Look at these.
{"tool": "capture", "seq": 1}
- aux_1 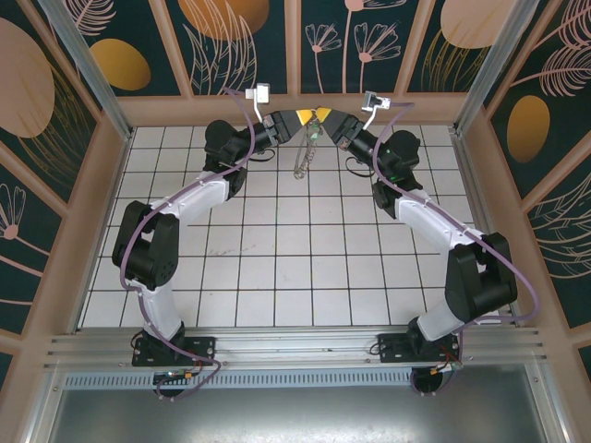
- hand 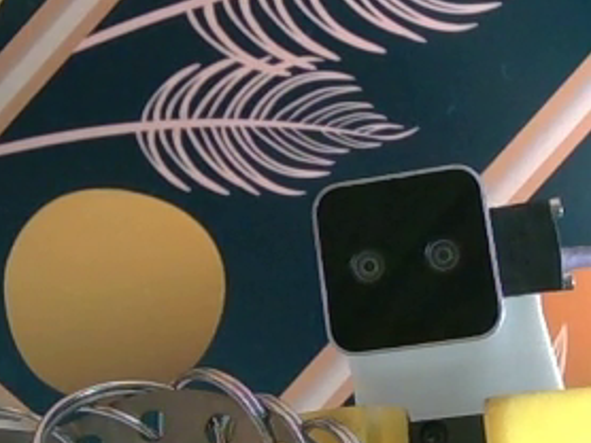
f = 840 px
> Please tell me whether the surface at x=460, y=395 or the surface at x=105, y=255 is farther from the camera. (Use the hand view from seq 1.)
The surface at x=105, y=255
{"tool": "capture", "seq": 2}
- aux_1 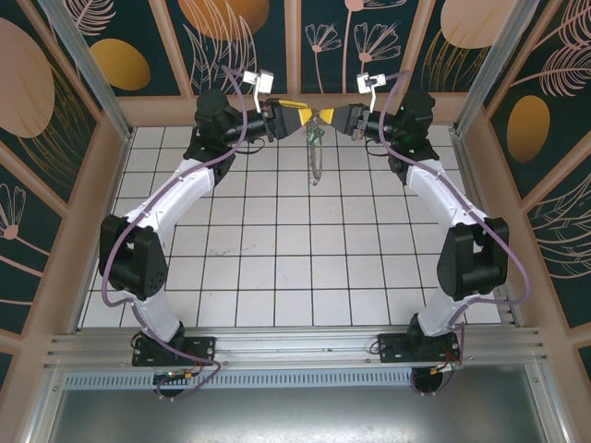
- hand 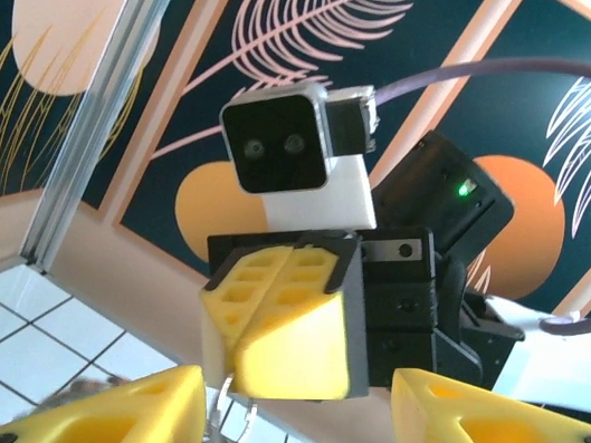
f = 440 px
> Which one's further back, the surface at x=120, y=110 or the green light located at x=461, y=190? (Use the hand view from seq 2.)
The surface at x=120, y=110
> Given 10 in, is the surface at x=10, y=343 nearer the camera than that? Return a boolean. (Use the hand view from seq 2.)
False
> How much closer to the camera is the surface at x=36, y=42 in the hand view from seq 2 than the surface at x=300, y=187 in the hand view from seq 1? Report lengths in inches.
6.5 in
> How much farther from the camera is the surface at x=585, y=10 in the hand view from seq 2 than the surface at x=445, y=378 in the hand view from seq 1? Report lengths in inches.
14.9 in
